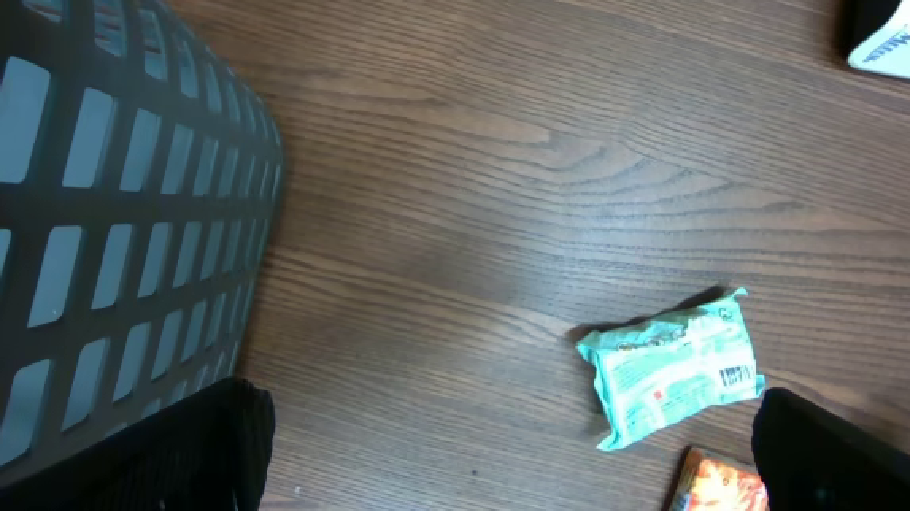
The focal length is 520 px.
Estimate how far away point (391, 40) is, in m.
0.346
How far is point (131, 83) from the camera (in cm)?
14.5
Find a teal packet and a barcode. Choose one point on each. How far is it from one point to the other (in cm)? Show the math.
Teal packet: at (675, 361), depth ≈ 33.4 cm
Barcode: at (736, 375), depth ≈ 34.3 cm
Offset across the image ≈ 4.5 cm
Depth offset = 34.3 − 33.4 = 0.9 cm
Total distance = √(offset across the image² + depth offset²) = √(4.5² + 0.9²) = 4.6 cm
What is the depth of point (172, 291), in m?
0.196
